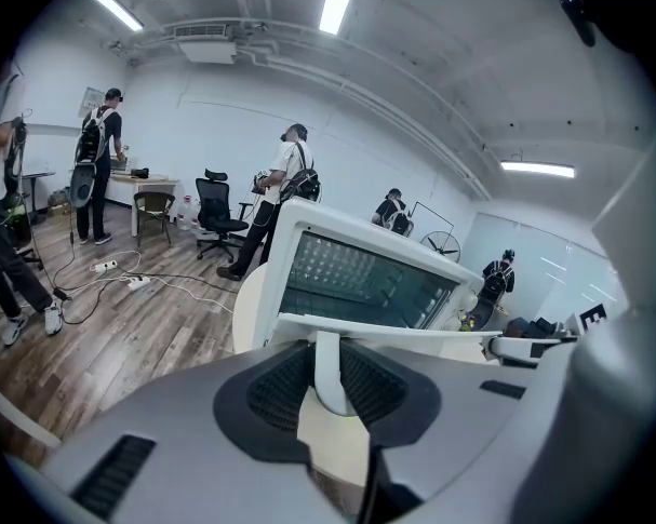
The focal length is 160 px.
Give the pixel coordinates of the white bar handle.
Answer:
(330, 366)

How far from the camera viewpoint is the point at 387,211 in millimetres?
2010

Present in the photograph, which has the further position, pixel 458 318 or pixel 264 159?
pixel 264 159

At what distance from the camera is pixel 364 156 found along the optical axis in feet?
7.977

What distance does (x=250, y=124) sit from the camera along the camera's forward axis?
1.905m

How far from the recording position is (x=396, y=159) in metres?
2.521

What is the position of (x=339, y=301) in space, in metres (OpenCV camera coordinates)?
(0.035, 0.119, 0.474)

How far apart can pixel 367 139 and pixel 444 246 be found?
2.368 metres

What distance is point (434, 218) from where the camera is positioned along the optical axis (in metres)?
2.864

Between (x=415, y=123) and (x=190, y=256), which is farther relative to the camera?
(x=415, y=123)

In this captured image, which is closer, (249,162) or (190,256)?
(190,256)

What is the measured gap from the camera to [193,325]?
90.7cm

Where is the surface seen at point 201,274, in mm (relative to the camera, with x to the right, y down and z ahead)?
(-1287, 135, 1401)

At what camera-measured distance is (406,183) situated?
270.3cm

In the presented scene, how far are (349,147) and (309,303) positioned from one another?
2.805 metres

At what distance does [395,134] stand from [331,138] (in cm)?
118.4

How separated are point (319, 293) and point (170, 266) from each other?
5.913 feet

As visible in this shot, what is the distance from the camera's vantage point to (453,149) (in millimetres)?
2330
